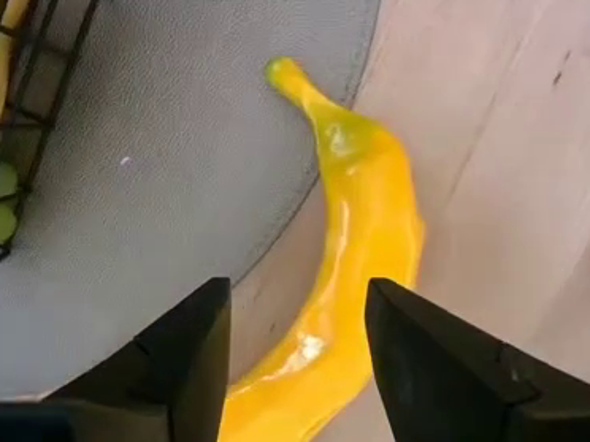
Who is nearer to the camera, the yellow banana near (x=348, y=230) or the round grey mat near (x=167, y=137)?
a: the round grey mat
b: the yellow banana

b

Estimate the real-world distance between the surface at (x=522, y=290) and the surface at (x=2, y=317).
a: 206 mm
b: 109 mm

a

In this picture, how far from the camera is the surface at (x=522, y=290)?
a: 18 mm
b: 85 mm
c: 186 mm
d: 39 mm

c

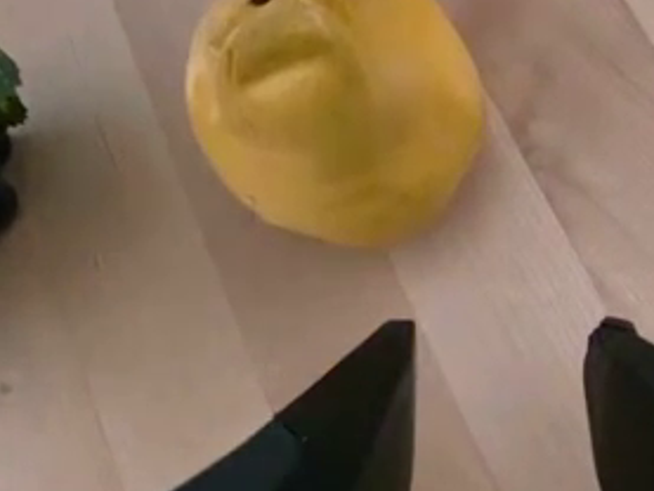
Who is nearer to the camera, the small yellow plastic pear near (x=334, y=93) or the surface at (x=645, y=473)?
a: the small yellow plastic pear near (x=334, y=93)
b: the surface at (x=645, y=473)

b

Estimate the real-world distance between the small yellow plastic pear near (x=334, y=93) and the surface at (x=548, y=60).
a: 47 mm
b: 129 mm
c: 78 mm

c

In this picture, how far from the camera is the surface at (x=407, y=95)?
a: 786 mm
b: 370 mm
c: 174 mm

c

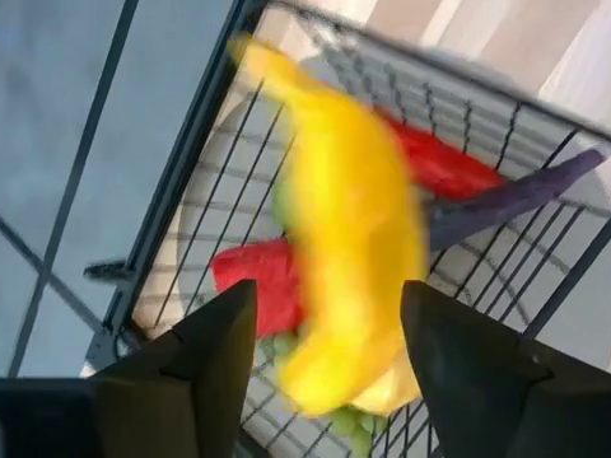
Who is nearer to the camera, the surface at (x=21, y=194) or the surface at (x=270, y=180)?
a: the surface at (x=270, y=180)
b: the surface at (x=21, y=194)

a

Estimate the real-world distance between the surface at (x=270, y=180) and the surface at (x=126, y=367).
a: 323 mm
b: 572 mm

a

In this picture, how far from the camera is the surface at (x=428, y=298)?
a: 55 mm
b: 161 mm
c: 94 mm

c

